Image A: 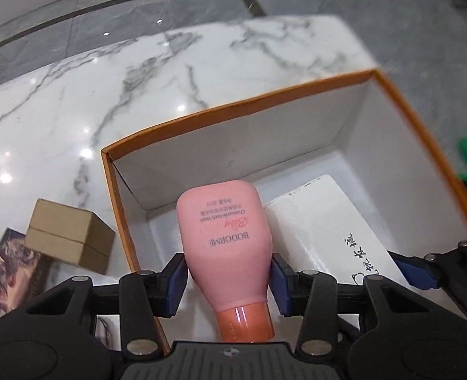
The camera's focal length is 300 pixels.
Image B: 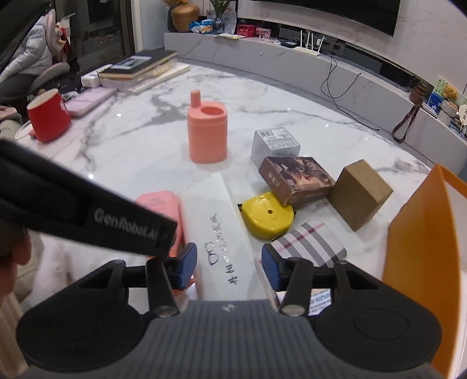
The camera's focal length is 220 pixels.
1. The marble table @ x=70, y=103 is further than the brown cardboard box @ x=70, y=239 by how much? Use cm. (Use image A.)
9.1
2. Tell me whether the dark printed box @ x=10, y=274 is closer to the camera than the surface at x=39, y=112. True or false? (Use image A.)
true
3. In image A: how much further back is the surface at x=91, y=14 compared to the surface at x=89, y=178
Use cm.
79.7
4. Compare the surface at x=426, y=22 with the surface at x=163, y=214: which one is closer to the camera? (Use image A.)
surface at x=163, y=214
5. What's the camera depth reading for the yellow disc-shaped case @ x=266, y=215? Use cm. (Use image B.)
22.4
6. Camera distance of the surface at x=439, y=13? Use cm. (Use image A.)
125.5
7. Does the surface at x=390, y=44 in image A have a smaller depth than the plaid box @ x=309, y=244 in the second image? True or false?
false
